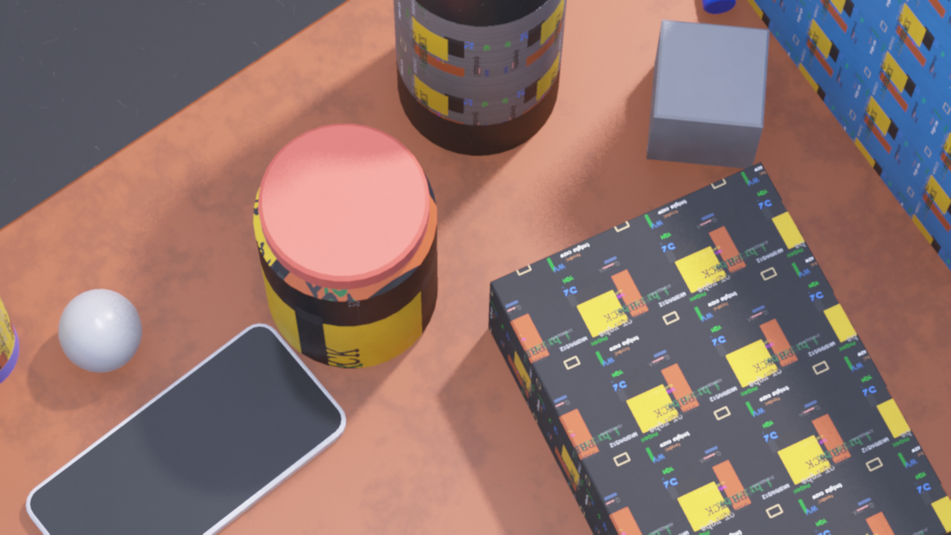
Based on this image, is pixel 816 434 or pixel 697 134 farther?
pixel 697 134

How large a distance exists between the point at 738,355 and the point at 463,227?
18.0 centimetres

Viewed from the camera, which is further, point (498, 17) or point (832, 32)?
point (832, 32)

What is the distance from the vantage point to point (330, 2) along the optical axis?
2.103m

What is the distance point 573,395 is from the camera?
125.8 cm

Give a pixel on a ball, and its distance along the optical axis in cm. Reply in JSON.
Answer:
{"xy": [99, 331], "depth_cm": 129.7}

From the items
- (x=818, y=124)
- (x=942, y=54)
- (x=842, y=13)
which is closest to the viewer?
(x=942, y=54)

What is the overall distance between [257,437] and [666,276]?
0.739 ft

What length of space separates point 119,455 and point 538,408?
0.706ft

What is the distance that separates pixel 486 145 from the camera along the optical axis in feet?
4.482

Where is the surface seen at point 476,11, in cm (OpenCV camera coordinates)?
(0.1, -12.2, 122.0)

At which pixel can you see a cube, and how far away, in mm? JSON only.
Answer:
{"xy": [708, 93], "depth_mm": 1331}

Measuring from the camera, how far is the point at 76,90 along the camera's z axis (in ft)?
6.800

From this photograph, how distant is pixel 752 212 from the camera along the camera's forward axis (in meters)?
1.294

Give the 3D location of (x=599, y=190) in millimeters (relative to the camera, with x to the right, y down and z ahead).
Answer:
(66, -41, 1373)

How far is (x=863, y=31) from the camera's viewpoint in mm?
1292

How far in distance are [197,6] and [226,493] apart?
870 mm

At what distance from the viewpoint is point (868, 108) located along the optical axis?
1340 millimetres

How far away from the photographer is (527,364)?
1278 mm
